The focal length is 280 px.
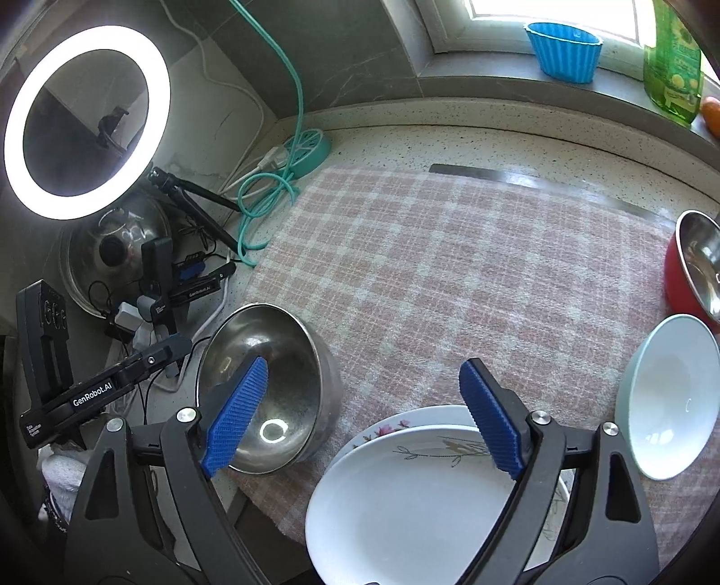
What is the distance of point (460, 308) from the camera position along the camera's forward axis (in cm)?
22.3

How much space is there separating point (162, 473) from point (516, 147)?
0.78 metres

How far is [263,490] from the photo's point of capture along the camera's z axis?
0.732 feet

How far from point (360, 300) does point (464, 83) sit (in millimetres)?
336

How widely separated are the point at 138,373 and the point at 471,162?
1.371ft

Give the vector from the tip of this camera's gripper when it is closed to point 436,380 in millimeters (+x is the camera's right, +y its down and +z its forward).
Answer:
(59, 39, 78)

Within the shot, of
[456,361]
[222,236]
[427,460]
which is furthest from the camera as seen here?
[222,236]

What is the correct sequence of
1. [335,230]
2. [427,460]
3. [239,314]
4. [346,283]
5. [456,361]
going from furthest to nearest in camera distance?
[335,230]
[346,283]
[239,314]
[456,361]
[427,460]

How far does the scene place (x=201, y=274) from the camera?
0.47 m

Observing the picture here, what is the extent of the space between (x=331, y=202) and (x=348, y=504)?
1.077 ft

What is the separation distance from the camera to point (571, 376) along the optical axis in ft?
0.52

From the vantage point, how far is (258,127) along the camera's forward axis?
1.679ft

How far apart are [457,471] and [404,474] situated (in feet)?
0.12

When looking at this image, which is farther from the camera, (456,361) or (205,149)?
(205,149)

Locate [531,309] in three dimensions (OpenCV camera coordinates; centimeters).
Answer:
(13.9, 2.0, 19.5)

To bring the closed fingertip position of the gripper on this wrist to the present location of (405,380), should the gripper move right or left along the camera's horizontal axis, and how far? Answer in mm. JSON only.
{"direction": "right", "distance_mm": 35}

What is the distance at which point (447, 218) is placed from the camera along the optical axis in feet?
0.87

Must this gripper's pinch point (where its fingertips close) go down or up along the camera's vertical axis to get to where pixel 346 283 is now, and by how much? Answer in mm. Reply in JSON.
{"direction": "up", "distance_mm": 38}

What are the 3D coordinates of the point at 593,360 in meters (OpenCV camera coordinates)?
(0.181, 0.059, 0.154)

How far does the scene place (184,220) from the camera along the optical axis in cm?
52.1

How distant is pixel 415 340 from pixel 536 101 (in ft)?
1.16

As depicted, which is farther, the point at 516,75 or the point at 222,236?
the point at 222,236

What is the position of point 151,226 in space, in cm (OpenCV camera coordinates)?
(-49.8, -14.0, 50.9)

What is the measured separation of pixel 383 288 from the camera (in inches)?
10.32

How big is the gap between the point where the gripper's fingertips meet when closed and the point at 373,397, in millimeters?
112

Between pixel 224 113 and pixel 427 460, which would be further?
pixel 224 113

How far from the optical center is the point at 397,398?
0.21 meters
